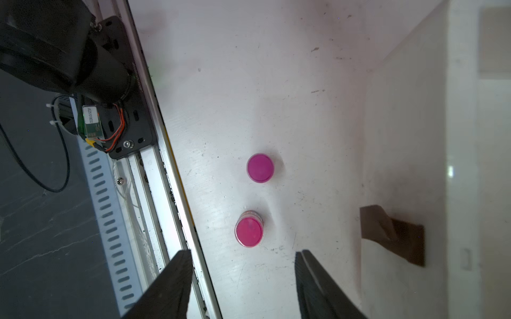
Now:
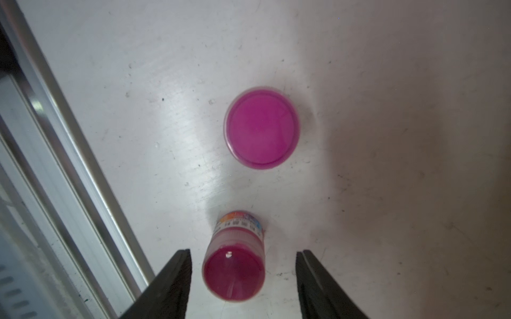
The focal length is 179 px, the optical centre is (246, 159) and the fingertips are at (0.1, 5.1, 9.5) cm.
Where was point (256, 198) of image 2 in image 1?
[259, 203]
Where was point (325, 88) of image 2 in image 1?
[288, 152]
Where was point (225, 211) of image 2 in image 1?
[244, 210]
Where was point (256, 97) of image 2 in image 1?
[258, 156]
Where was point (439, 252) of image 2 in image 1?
[355, 234]
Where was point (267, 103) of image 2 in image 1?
[262, 158]
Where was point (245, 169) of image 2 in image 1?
[253, 189]
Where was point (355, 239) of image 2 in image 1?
[310, 227]
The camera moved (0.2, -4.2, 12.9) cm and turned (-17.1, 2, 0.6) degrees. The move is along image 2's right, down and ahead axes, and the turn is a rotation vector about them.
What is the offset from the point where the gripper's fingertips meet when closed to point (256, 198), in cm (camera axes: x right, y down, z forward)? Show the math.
In image 1: (259, 203)
Lens distortion: small, but non-square pixels can throw off triangulation
Estimated depth ≈ 12.0 cm
Right of the camera ≈ 0.6 cm
Down from the camera ≈ 2.4 cm
From the fingertips = (right, down, depth) - fingertips = (0.6, 2.4, 12.0) - (0.1, 5.1, 9.5) = (0.5, -2.7, 2.5) cm
Would closing now pinch that exact spot? no
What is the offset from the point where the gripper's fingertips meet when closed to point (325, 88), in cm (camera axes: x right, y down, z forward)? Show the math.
In image 1: (288, 152)
Lens distortion: small
Corrected for the turn = (288, 152) rotated by (17.1, -2, -0.6) degrees = (283, 96)
Disparity in x = 283 - 325 = -42 px
Pixels from centre = 283 - 246 = 37 px
Depth = (focal length * move right - pixels from centre * move ahead) / disparity = (179 * 0.2 - 37 * 12.9) / (-42) = (35.8 - 477.3) / (-42) = -441.5 / (-42) = 10.5 cm
Right of the camera ≈ 4.6 cm
Down from the camera ≈ -3.9 cm
From the fingertips = (right, down, depth) - fingertips = (4.6, -3.9, 10.5) - (0.1, 5.1, 9.5) = (4.5, -9.0, 1.0) cm
Would closing now pinch that exact spot? no
